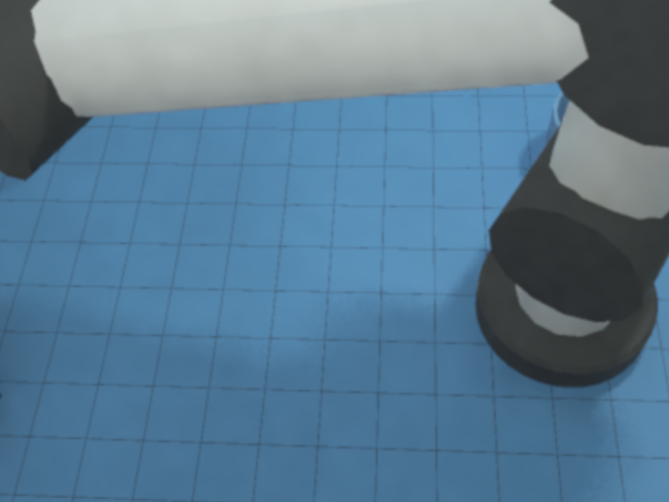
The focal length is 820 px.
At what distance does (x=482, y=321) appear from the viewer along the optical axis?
658 millimetres

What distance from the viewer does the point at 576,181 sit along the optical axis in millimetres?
493

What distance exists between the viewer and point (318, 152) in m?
0.785

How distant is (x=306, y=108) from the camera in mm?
816

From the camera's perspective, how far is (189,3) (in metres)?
0.439

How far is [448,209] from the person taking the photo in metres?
0.742

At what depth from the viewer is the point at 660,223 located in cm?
50.5

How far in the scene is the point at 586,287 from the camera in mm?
532

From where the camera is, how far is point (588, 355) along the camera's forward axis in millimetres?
621
